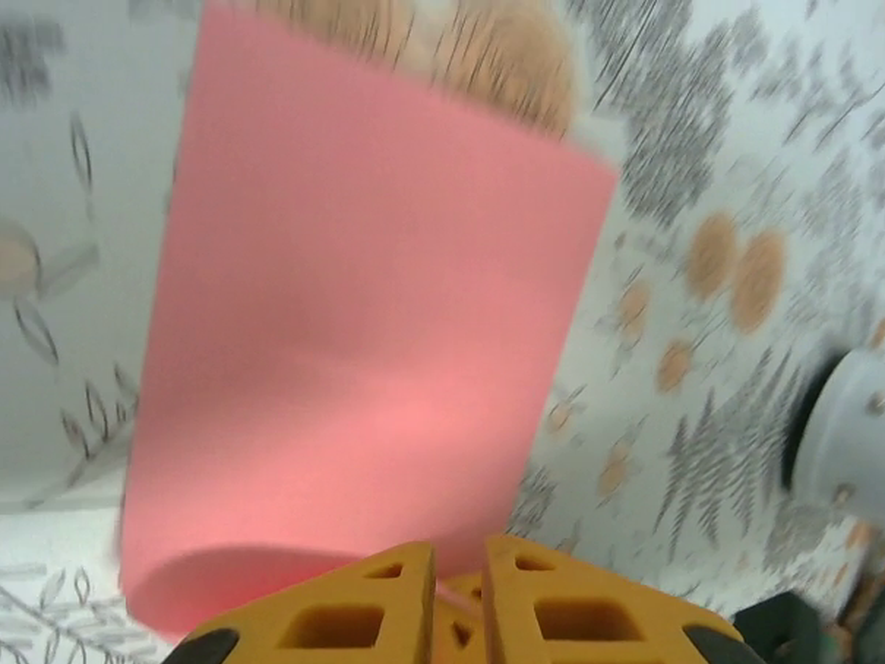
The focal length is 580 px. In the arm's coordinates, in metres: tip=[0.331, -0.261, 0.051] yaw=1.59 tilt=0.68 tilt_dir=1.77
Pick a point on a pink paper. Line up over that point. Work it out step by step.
Pink paper: at (381, 244)
Where the gripper would land: (338, 466)
Error right in the image ≈ 0.014 m
Error up in the image ≈ 0.046 m
Image right, in the arm's axes = (cos(yaw), sin(yaw)) = (cos(1.59), sin(1.59)) = (-0.019, 1.000)
Image up, in the arm's axes = (-sin(yaw), cos(yaw)) = (-1.000, -0.019)
Move = error right × image right + error up × image up = 0.014 × (-0.019, 1.000) + 0.046 × (-1.000, -0.019) = (-0.046, 0.013) m
New position = tip + move = (0.331, -0.261) + (-0.046, 0.013) = (0.285, -0.248) m
Distance to move = √((-0.046)² + 0.013²) = 0.048 m
Lined up already (within 0.02 m)? 0.048 ≥ 0.02, so no
